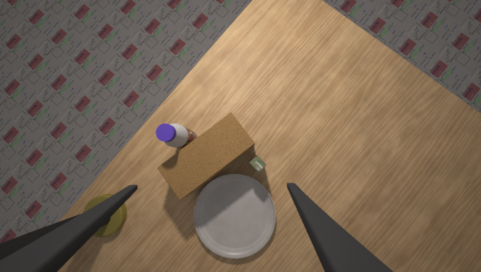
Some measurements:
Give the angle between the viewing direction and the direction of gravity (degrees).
6°
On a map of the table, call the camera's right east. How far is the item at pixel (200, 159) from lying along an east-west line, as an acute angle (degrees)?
37°
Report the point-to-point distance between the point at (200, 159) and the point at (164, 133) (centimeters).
8cm
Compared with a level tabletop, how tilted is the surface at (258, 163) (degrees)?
0°
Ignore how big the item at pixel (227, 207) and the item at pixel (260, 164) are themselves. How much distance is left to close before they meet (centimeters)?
2cm
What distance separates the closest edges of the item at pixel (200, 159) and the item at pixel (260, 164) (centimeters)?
2cm
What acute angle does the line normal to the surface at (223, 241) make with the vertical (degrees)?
0°
